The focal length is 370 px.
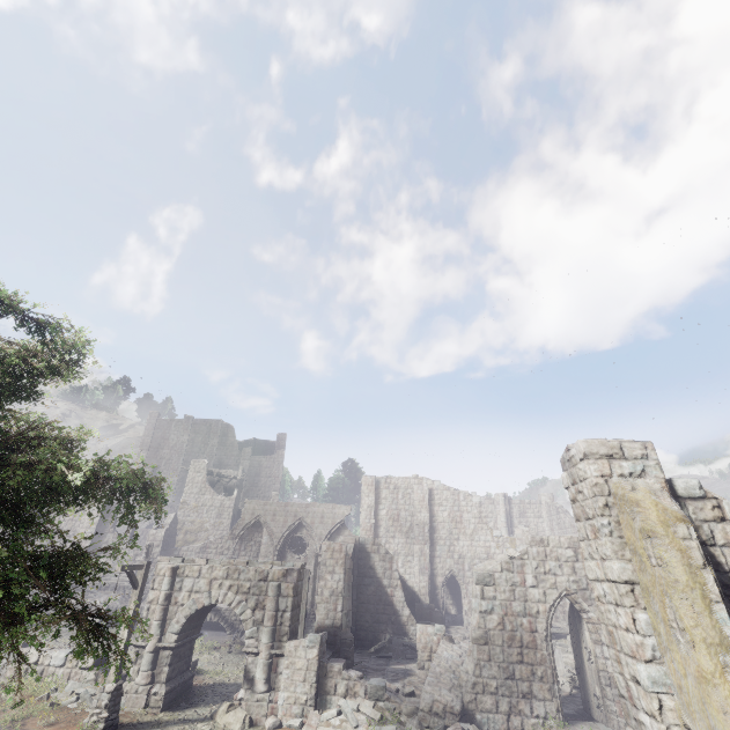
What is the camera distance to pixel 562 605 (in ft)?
81.3

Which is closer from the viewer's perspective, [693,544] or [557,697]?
[693,544]

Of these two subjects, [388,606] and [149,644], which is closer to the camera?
[149,644]

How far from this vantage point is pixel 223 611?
25170 mm

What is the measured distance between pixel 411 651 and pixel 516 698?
9.42 metres

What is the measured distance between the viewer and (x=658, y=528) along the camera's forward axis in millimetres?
5923

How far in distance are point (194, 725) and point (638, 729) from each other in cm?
1389

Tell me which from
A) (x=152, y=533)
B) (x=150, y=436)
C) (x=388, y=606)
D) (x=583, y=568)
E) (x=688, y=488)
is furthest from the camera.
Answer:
(x=150, y=436)

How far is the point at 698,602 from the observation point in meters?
5.33

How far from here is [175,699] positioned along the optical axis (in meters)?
14.3

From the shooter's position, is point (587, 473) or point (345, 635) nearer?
point (587, 473)

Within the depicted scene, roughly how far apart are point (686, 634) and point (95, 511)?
3997cm

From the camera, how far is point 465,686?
13260 millimetres

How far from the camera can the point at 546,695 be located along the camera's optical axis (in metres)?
12.7

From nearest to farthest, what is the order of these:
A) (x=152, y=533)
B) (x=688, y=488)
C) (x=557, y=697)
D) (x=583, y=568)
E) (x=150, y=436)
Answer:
(x=688, y=488) → (x=557, y=697) → (x=583, y=568) → (x=152, y=533) → (x=150, y=436)

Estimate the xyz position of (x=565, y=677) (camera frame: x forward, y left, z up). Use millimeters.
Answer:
(16250, -8838, -13926)

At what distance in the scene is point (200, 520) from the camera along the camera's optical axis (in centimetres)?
4267

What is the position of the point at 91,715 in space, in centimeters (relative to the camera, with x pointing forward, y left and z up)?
(1169, 871, -1127)

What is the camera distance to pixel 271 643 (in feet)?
46.8

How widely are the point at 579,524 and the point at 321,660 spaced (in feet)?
38.7

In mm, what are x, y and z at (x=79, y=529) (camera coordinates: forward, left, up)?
(31355, 24351, -14230)

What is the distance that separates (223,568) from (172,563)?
225cm

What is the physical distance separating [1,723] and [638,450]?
1952 centimetres
